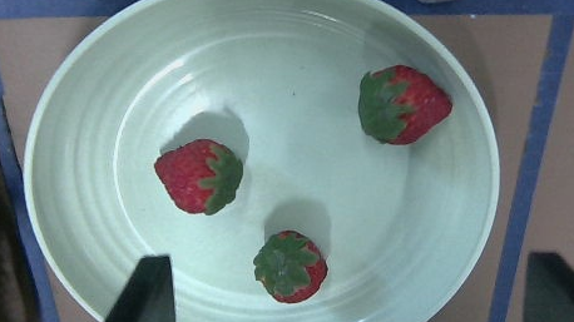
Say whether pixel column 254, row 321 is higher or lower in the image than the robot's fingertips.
lower
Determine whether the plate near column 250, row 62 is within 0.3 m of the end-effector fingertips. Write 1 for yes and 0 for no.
1
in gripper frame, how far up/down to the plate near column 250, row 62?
0.046 m up
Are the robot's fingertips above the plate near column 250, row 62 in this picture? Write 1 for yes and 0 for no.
0
